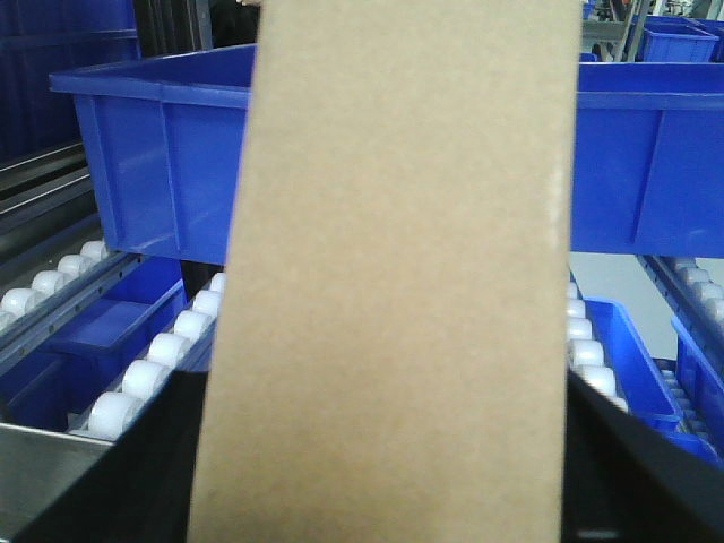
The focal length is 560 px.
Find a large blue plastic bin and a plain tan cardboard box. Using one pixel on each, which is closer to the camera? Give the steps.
Large blue plastic bin: pixel (162, 119), depth ≈ 48.1 cm
Plain tan cardboard box: pixel (386, 398), depth ≈ 7.6 cm
Comparison: 7.6 < 48.1
Answer: plain tan cardboard box
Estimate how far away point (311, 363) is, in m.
0.077
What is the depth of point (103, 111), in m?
0.495
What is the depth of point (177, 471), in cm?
7.8
